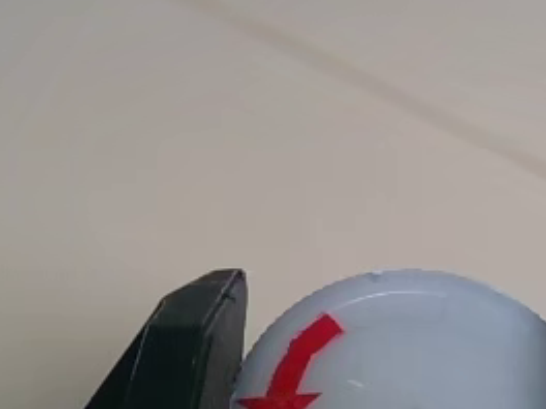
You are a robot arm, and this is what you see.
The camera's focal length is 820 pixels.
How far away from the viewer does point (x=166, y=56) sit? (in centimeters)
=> Estimated at 61.1 cm.
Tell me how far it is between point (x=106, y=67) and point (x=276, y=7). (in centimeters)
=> Looks like 15.3 cm.
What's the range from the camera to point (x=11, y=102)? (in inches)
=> Point (x=11, y=102) sits about 22.3 in away.
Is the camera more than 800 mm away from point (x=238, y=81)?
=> No
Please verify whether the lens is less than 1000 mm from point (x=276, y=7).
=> Yes
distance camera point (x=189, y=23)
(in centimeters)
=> Estimated at 64.9 cm.
